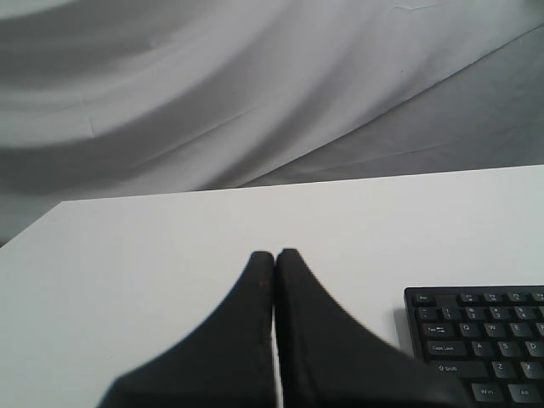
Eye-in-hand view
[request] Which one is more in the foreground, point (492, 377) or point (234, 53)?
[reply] point (492, 377)
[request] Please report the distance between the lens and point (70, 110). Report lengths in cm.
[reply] 105.1 cm
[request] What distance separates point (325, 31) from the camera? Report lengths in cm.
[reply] 100.3 cm
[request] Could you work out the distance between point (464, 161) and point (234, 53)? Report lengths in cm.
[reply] 68.0 cm
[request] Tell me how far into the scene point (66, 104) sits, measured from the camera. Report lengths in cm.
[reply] 104.6 cm
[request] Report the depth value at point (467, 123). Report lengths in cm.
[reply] 110.3 cm
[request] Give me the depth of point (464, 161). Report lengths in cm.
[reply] 114.9 cm
